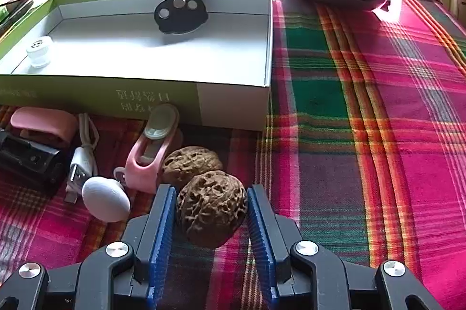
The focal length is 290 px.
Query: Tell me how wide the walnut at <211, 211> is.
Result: 2.6 centimeters
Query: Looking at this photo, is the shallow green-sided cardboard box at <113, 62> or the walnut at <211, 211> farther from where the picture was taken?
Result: the shallow green-sided cardboard box
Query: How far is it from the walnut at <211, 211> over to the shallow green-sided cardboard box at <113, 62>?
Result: 17.2 centimeters
